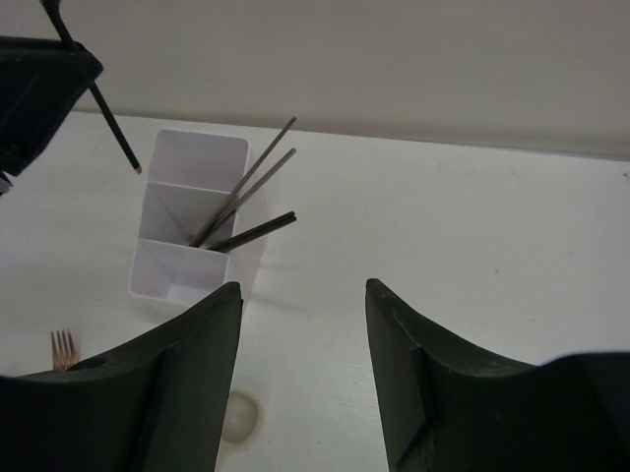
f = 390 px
> Give the 3D distance separating point (195, 335) and point (300, 308).
(A) 6.5 in
(B) 1.7 in
(C) 12.8 in
(D) 3.3 in
C
> Please tell me the depth of point (162, 63) as seen from the camera.
(A) 18.6 in
(B) 37.5 in
A
> How far does the camera sit from point (195, 335)?
(A) 3.6 in
(B) 2.0 in
(C) 6.7 in
A
> Estimate the distance from the camera to point (268, 210).
(A) 29.5 in
(B) 48.5 in
(C) 79.7 in
(D) 18.0 in
D
> Checking: how far is point (577, 175) from my camera right now?
(A) 18.3 in
(B) 11.6 in
A
> what's the real distance point (162, 63) to point (577, 175)
(A) 37.6 in
(B) 20.6 in
B
> what is distance of point (256, 242) to the camera
(A) 58.6 in
(B) 16.3 in
(C) 30.9 in
B
